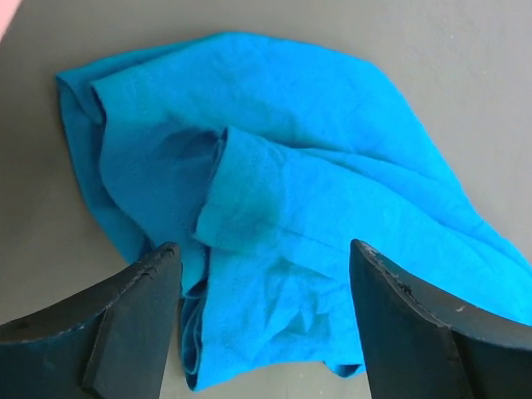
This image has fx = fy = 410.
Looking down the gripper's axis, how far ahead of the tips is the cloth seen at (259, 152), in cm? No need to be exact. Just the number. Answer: 5
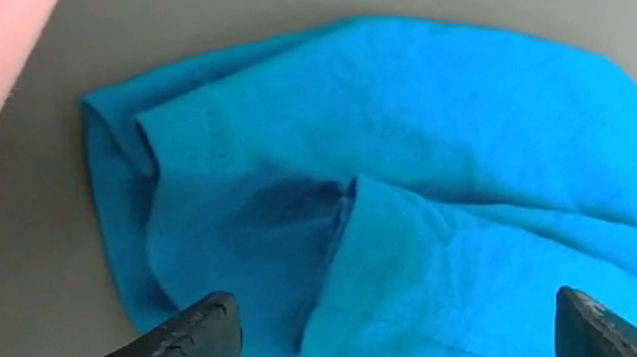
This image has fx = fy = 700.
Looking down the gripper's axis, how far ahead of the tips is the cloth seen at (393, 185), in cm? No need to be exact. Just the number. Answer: 5
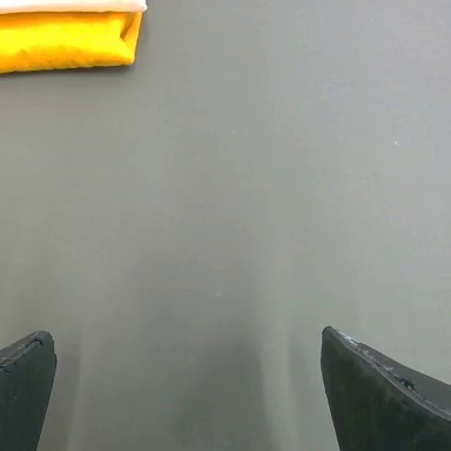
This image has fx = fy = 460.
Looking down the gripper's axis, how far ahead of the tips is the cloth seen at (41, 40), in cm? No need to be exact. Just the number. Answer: 17
